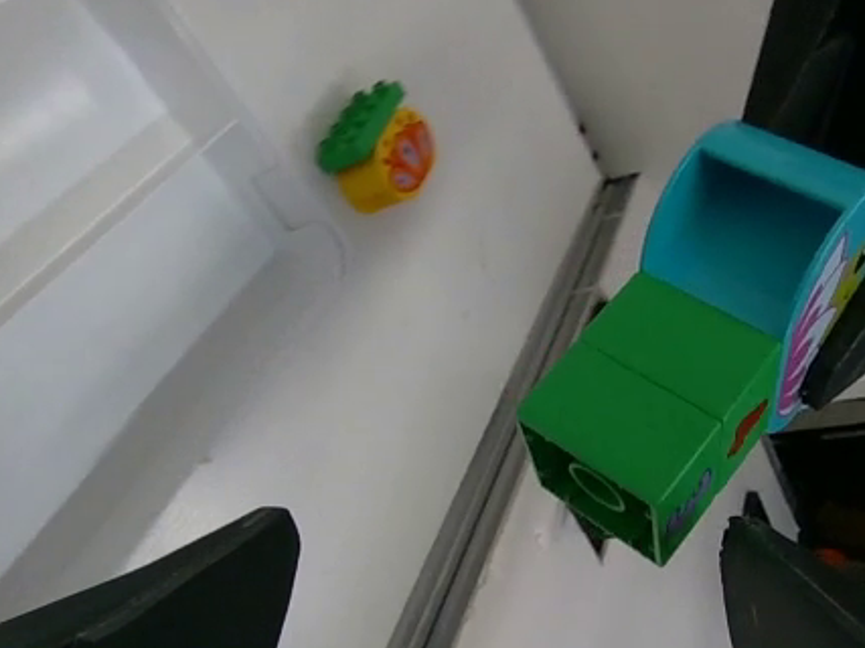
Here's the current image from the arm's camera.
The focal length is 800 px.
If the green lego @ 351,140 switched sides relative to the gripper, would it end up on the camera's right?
Yes.
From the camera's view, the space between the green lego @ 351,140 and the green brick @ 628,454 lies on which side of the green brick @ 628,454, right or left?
Left.
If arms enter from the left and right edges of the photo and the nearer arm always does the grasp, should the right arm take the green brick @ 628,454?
Yes.
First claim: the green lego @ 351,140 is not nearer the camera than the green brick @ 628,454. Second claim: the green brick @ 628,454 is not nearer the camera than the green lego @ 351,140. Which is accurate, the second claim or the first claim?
The first claim.
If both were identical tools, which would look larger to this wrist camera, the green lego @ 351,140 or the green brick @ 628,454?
The green brick.
